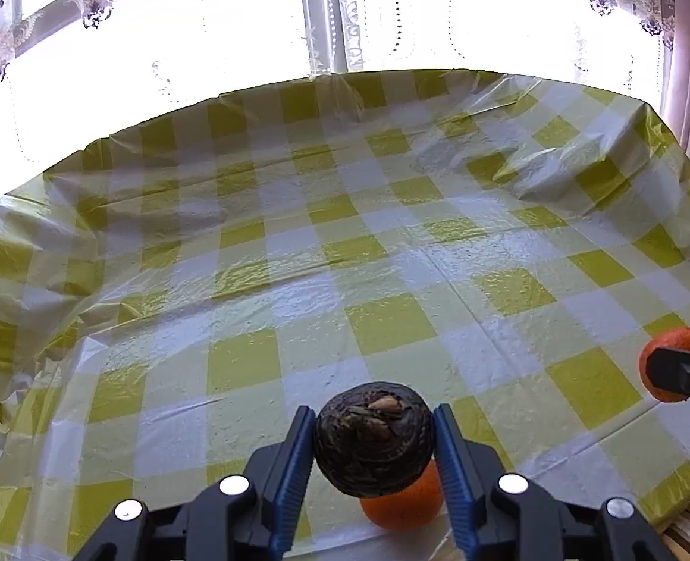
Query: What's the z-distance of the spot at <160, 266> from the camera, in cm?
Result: Approx. 40.8 cm
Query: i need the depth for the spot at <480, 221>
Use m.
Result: Approx. 0.391 m
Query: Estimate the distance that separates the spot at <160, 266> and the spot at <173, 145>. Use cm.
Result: Approx. 21.5 cm
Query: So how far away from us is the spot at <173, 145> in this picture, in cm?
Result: Approx. 49.8 cm
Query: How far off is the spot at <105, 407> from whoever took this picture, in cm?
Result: Approx. 23.5 cm
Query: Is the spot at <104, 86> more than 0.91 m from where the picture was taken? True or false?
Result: False
